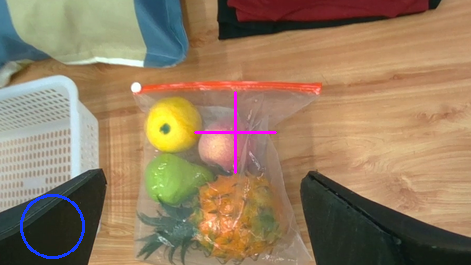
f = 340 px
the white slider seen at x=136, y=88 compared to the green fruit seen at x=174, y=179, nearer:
green fruit
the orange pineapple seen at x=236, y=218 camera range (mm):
365
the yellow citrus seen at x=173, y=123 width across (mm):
76
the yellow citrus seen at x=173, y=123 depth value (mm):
432
